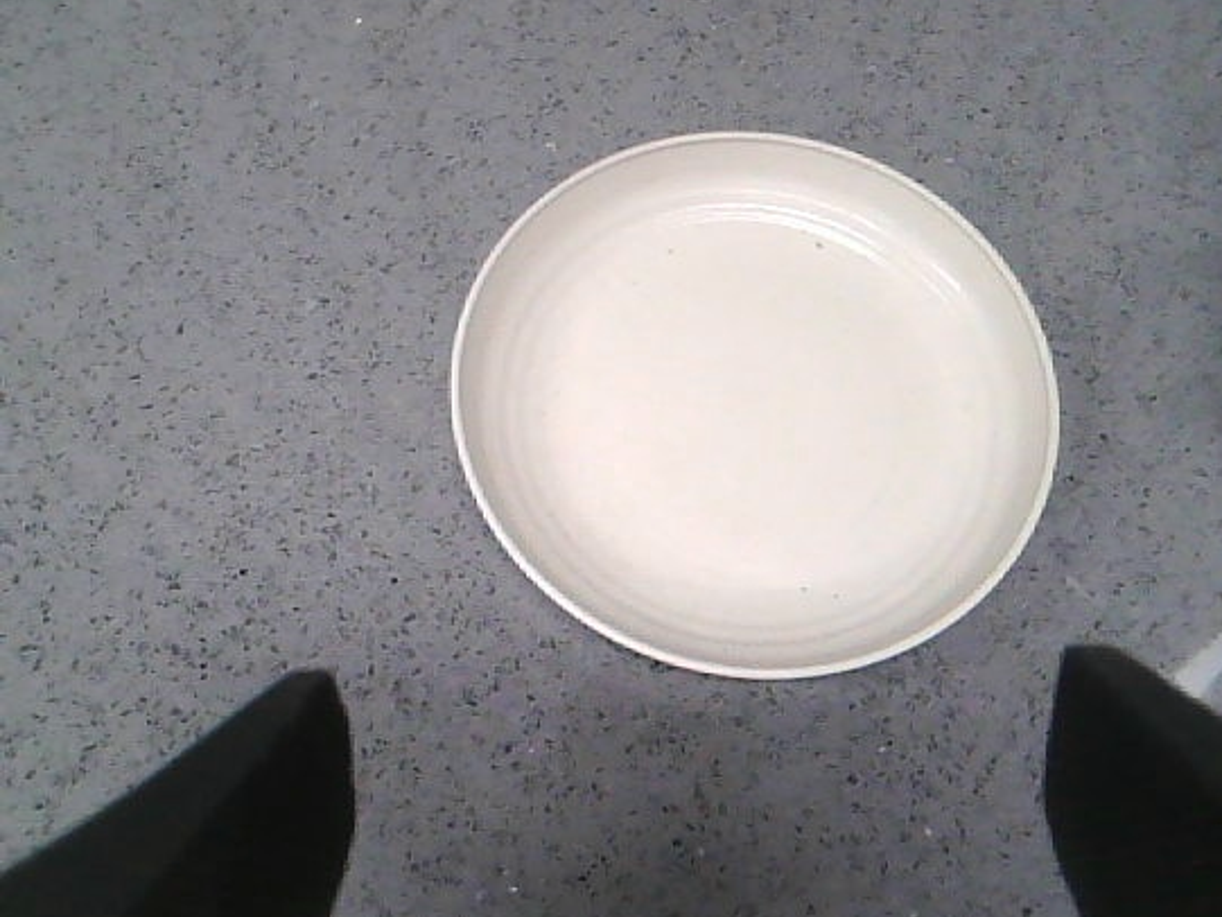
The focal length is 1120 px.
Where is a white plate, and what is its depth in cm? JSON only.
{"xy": [757, 398], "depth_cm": 37.7}
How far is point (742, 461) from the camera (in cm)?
36.7
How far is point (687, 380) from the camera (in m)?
0.377
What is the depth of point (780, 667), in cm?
32.4
